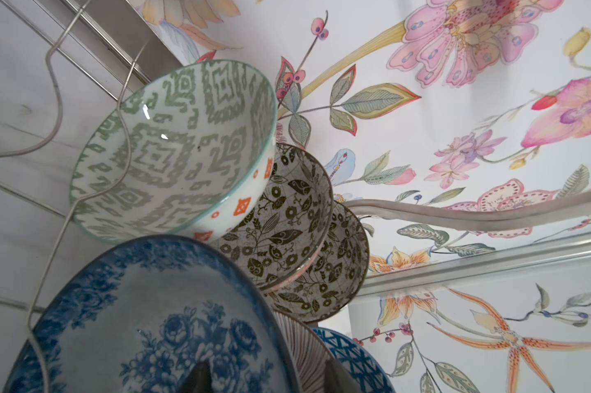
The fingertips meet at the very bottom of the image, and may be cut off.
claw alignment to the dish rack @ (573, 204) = right: 0.233m / up: 0.003m
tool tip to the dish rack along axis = 0.124m
